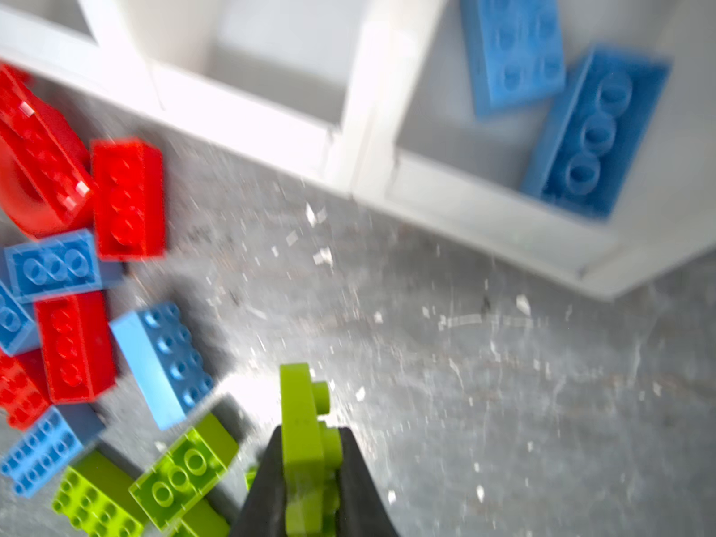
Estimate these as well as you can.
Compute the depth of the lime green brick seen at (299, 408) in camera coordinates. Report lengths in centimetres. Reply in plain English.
Along the camera's viewing axis, the lime green brick seen at (299, 408) is 7.7 cm out.
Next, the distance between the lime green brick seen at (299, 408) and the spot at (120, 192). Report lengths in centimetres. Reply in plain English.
The distance separating the lime green brick seen at (299, 408) and the spot at (120, 192) is roughly 16.5 cm.
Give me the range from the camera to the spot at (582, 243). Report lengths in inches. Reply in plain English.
The spot at (582, 243) lies at roughly 5.3 in from the camera.
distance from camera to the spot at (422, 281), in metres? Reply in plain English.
The spot at (422, 281) is at a depth of 0.179 m.
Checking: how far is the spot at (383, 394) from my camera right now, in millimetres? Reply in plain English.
The spot at (383, 394) is at a depth of 183 mm.
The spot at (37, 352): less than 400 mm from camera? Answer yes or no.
yes
